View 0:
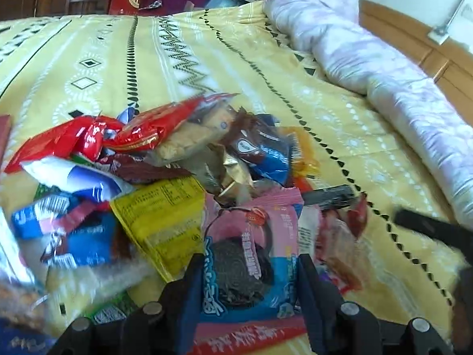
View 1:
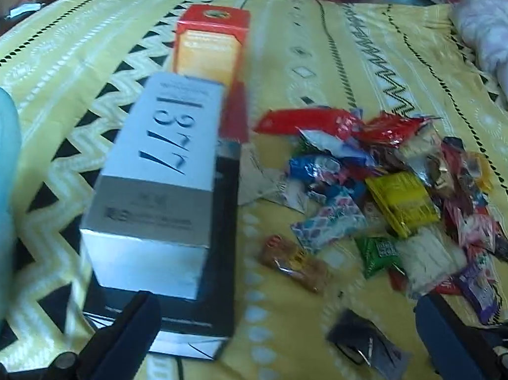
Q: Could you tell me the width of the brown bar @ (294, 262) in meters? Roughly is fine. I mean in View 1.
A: 0.03
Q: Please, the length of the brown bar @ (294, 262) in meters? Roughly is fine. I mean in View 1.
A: 0.07
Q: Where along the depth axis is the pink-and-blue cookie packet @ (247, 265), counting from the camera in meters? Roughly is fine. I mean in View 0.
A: 0.11
